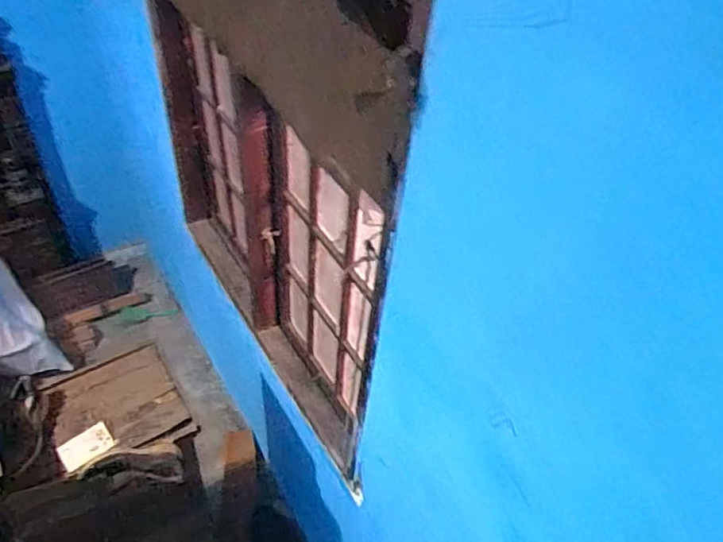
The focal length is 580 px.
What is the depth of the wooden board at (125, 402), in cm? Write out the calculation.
Edges: (51, 437), (177, 387)
Physical span ≈ 37.6 cm
Span in pixels = √((177 − 51)² + (437 − 387)²) = 136 px
Depth = focal length × physical span ÷ span in pixels = 580 × 37.6 ÷ 136 = 160.4 cm
